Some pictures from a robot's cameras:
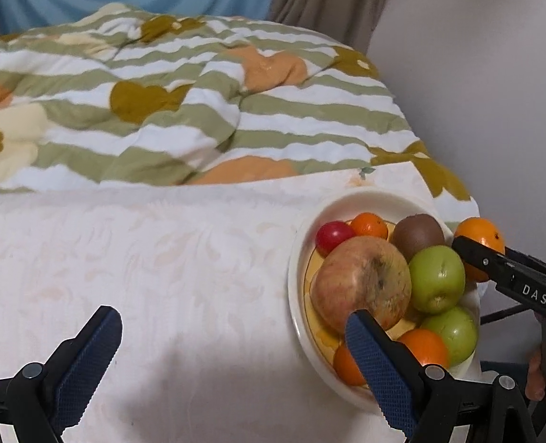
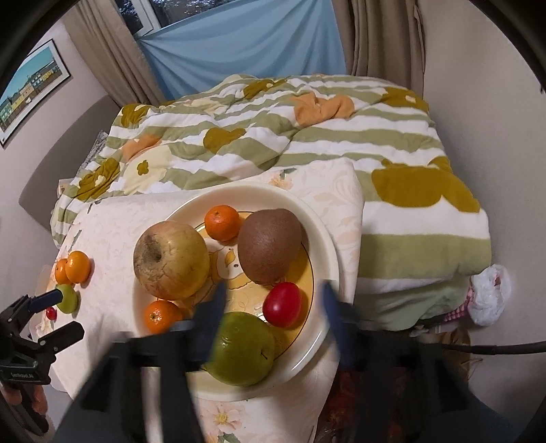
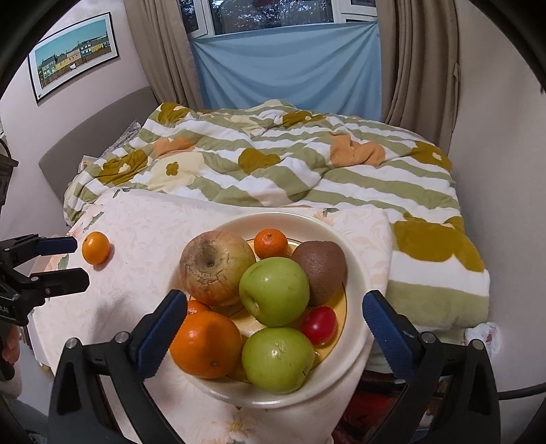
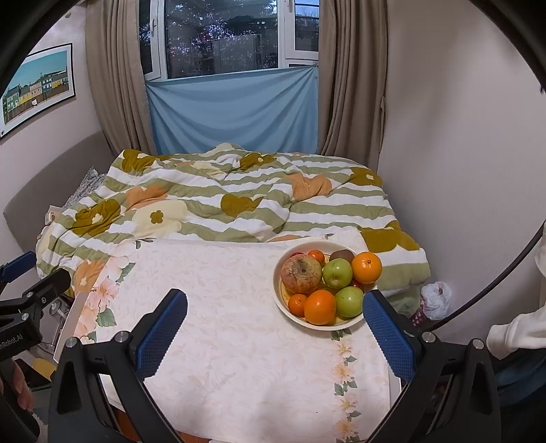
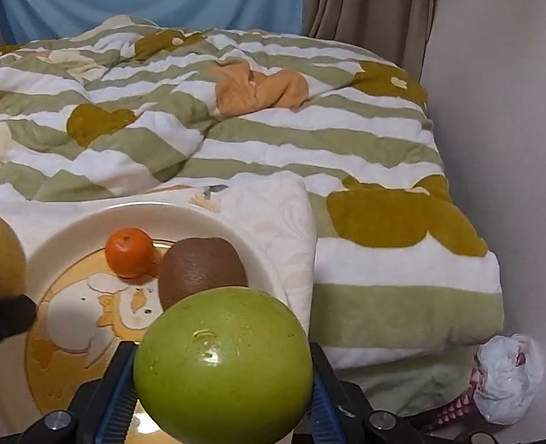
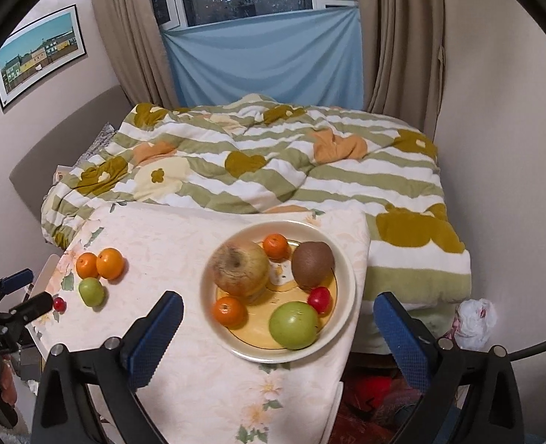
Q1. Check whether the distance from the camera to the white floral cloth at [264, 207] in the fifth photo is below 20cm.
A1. no

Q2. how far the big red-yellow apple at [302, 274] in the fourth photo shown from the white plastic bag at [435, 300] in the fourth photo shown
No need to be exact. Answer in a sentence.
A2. The distance of the big red-yellow apple at [302, 274] in the fourth photo shown from the white plastic bag at [435, 300] in the fourth photo shown is about 65cm.

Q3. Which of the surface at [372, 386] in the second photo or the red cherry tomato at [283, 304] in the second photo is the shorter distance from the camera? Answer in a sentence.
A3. Out of the surface at [372, 386] in the second photo and the red cherry tomato at [283, 304] in the second photo, closest to the camera is the surface at [372, 386] in the second photo.

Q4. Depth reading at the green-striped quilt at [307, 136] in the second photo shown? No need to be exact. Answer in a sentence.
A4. The depth of the green-striped quilt at [307, 136] in the second photo shown is 59cm.

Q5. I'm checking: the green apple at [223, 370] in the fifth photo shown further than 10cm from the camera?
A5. no

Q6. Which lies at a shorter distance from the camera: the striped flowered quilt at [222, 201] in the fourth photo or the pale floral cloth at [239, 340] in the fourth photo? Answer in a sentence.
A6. From the camera's viewpoint, the closer of the striped flowered quilt at [222, 201] in the fourth photo and the pale floral cloth at [239, 340] in the fourth photo is the pale floral cloth.

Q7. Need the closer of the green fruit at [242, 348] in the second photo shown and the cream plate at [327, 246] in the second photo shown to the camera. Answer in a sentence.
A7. The green fruit at [242, 348] in the second photo shown and the cream plate at [327, 246] in the second photo shown differ in depth, and the closer of them is the green fruit.

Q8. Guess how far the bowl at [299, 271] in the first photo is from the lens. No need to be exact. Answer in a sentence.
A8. From the look of it, the bowl at [299, 271] in the first photo is 21cm from the camera.

